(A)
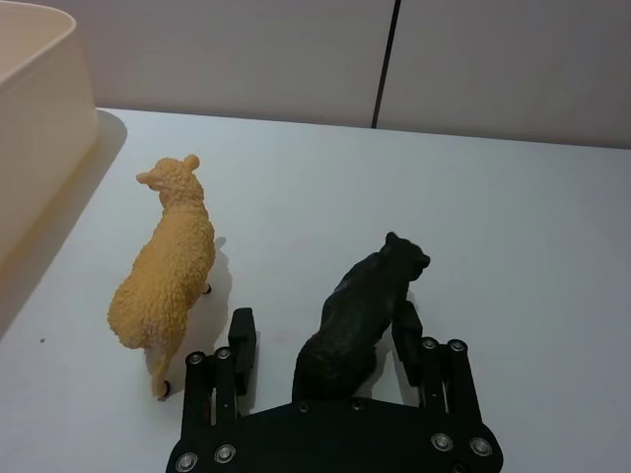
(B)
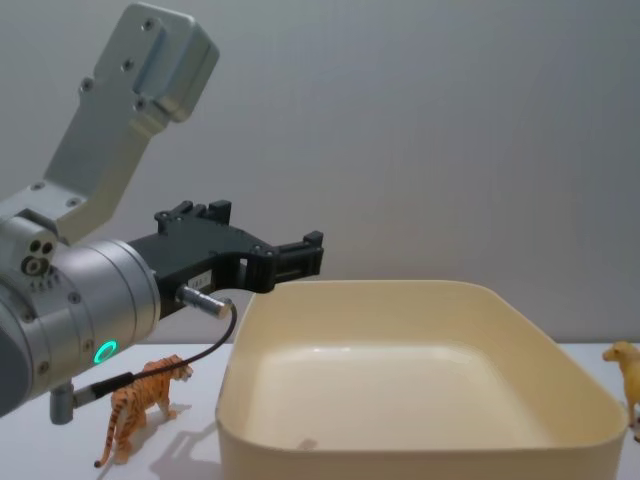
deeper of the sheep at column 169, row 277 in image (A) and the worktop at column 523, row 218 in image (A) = worktop
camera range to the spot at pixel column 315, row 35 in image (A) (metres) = 0.312
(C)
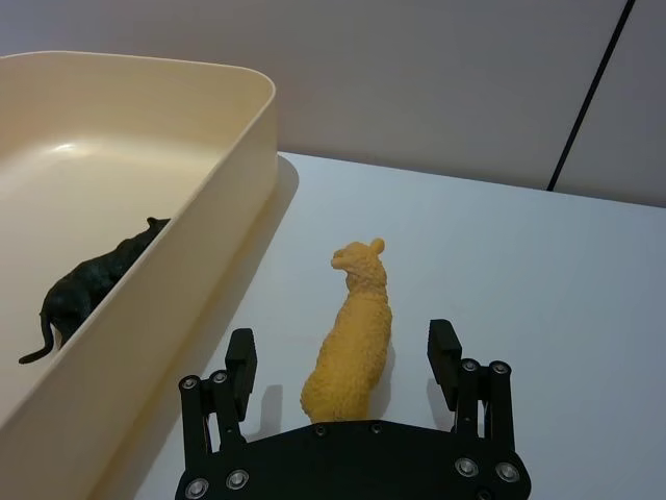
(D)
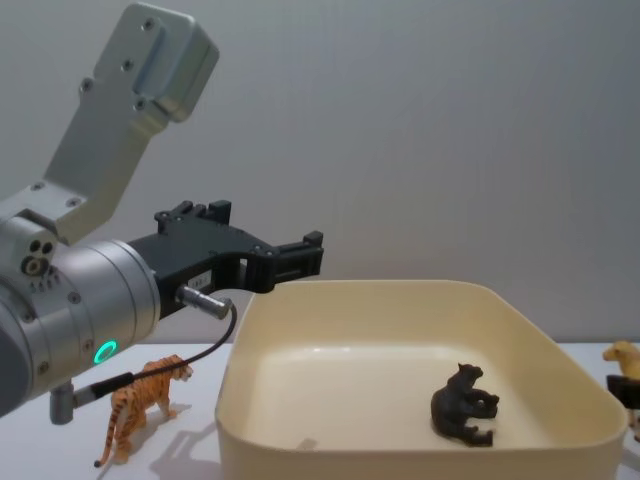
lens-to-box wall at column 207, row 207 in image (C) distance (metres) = 0.209
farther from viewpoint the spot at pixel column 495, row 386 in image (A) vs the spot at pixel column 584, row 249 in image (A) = spot at pixel column 584, row 249 in image (A)
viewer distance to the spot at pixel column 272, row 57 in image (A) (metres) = 0.323
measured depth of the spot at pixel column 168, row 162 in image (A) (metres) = 0.172
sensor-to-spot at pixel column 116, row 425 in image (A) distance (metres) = 0.152
